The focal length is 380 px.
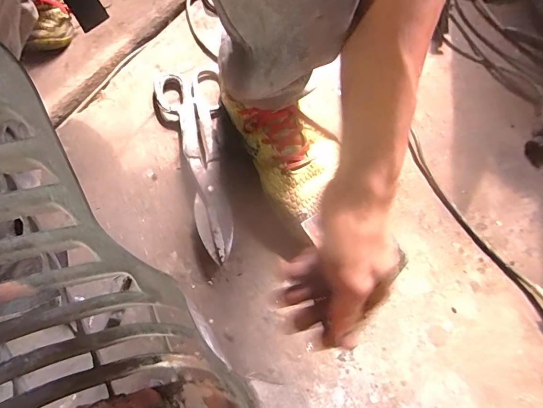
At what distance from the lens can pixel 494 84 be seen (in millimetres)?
578

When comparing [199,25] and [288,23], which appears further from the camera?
[199,25]

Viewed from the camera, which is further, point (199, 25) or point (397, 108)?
point (199, 25)

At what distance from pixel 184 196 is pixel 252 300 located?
0.506 ft

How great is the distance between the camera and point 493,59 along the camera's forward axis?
608 mm

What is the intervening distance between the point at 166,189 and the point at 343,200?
0.282 meters

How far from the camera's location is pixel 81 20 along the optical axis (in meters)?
0.295

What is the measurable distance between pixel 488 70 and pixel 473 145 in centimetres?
14.6

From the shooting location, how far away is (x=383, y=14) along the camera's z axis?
240 millimetres

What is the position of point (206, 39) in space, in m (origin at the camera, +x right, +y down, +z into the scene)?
(-0.104, -0.261, 0.599)

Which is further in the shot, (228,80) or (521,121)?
(521,121)

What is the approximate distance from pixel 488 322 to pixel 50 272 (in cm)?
43.7

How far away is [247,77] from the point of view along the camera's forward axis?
0.335 m

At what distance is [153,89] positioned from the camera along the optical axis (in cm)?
53.5

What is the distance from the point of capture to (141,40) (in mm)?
595

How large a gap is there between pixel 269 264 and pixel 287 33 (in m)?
0.262

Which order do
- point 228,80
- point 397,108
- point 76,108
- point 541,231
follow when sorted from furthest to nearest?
1. point 76,108
2. point 541,231
3. point 228,80
4. point 397,108

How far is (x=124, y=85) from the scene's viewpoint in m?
0.545

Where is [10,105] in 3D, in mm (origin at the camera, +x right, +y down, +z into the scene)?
(-142, -53, 201)

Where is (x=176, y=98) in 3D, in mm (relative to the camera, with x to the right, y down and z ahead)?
(-136, -149, 532)

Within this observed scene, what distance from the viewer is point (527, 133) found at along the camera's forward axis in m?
0.538

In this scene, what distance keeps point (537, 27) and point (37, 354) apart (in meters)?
0.825

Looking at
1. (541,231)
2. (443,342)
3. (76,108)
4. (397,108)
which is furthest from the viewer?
(76,108)
